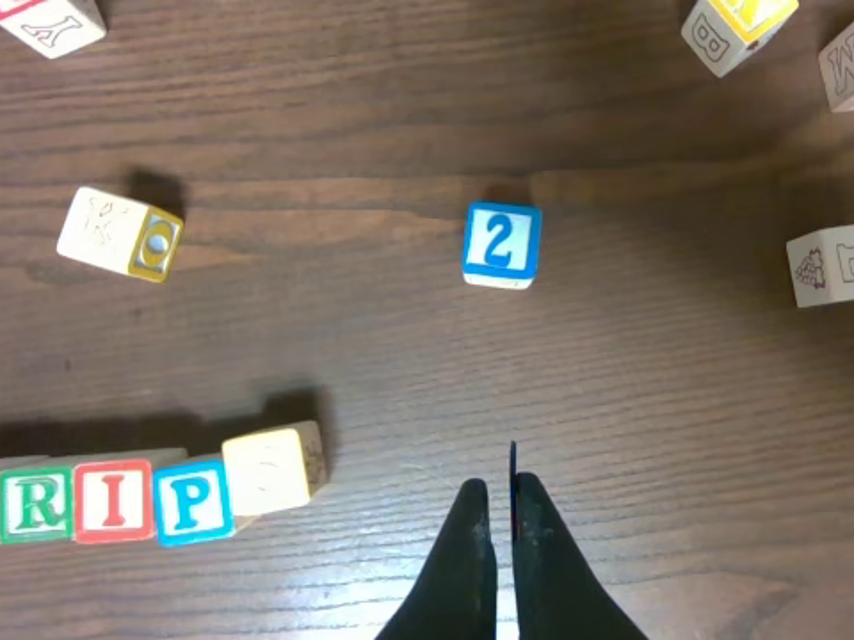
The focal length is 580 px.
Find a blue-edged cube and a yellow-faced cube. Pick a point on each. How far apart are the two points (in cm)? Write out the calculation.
Blue-edged cube: at (502, 228), depth: about 23.2 cm
Yellow-faced cube: at (120, 237), depth: about 23.1 cm
Difference across the image: about 15.4 cm
Depth difference = 23.2 - 23.1 = 0.1 cm
Distance = sqrt(difference across the image^2 + depth difference^2) = sqrt(15.4^2 + 0.1^2) = 15.4 cm
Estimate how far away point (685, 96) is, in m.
0.268
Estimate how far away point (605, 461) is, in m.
0.255
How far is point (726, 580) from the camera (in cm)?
25.2
